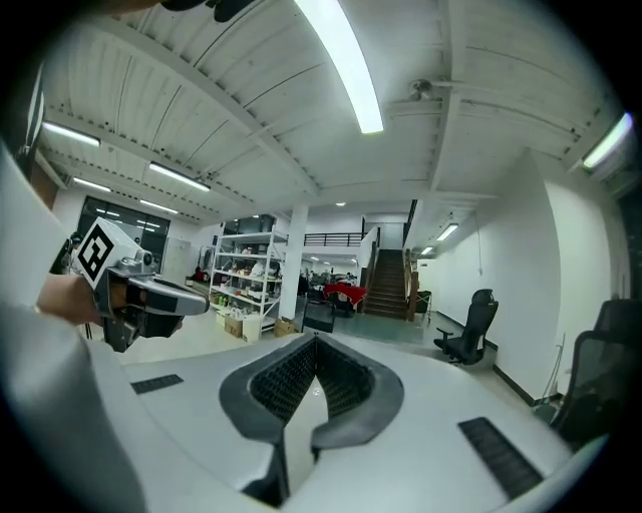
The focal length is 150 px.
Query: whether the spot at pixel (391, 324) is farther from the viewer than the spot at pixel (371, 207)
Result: no
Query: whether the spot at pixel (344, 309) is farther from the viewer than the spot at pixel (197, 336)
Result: yes
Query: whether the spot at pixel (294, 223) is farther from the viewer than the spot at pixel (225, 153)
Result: yes
